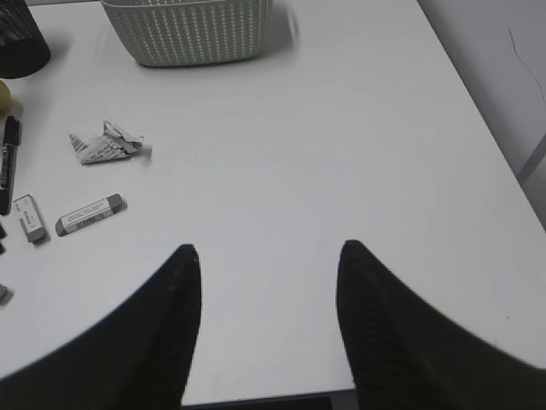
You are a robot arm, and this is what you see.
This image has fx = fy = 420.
(1) how far is the point at (x=46, y=344) from the point at (x=67, y=78) in real life
Use m. Just the number.
Solution: 0.334
(2) whats closer to the camera the point at (x=103, y=104) or the point at (x=83, y=299)
Solution: point at (x=83, y=299)
(3) Is the gap between the camera and the point at (x=200, y=331) smaller than 0.5 meters?
Solution: Yep.
(4) Determine whether the point at (x=67, y=78) is positioned at a distance of less than 0.42 meters from the camera.
Solution: Nope.
